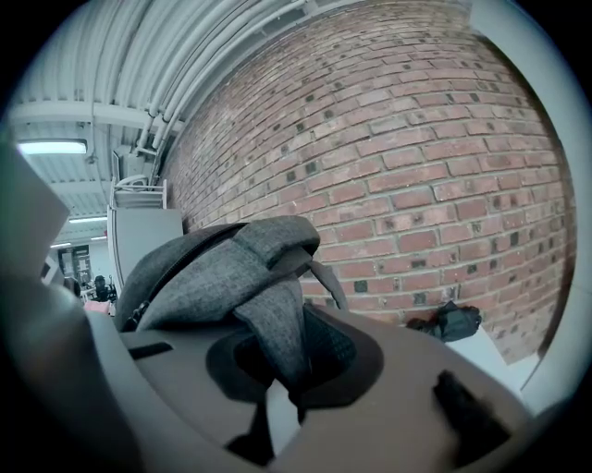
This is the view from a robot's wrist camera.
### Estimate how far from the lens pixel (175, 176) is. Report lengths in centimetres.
117 cm.

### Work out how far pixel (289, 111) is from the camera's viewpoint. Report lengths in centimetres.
45 cm.

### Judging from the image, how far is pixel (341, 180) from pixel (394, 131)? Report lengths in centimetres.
22 cm.

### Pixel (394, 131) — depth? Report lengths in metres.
0.30 m.

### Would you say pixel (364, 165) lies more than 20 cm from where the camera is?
Yes.

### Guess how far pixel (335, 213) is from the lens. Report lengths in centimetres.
42 cm.

